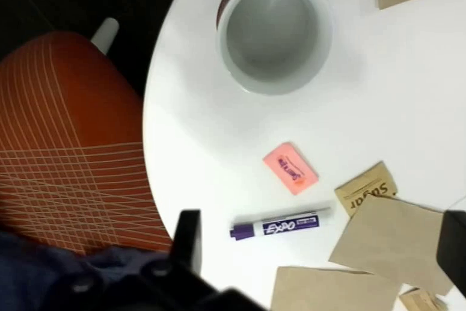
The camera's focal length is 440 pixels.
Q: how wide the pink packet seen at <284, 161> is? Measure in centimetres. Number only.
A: 3.3
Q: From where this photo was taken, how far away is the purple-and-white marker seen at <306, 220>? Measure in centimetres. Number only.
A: 51.1
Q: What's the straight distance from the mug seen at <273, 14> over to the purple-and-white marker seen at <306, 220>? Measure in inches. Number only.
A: 9.1
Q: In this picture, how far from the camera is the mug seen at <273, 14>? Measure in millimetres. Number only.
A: 415
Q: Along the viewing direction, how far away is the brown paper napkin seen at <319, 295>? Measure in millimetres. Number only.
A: 579
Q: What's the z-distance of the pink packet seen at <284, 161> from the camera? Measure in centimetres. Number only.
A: 48.2
